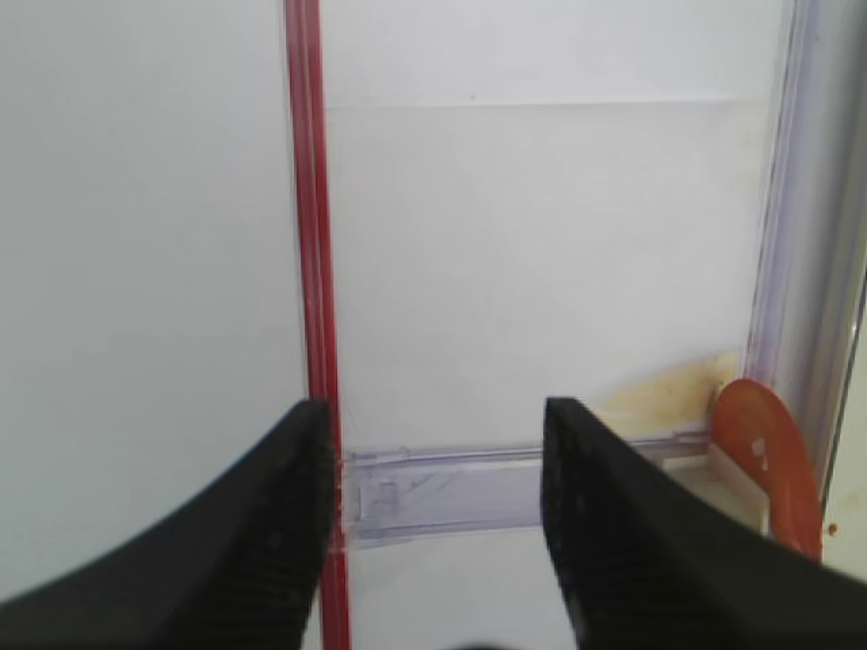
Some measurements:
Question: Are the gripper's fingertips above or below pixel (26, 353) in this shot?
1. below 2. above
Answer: 1

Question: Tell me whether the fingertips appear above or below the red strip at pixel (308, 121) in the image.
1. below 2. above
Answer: 1

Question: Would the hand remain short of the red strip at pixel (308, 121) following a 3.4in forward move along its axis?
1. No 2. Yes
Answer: 2

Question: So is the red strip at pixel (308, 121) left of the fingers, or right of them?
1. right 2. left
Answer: 2

